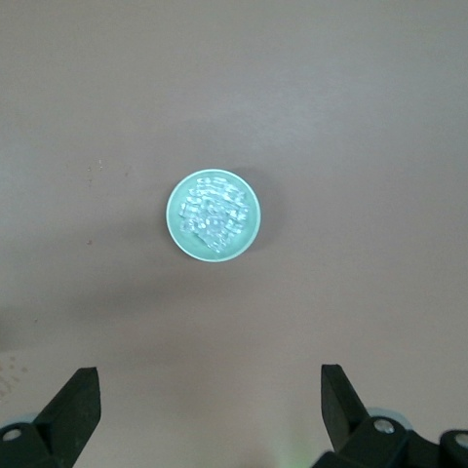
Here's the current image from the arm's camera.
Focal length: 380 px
The true width of the pale green bowl at (188, 241) is 0.135 metres.
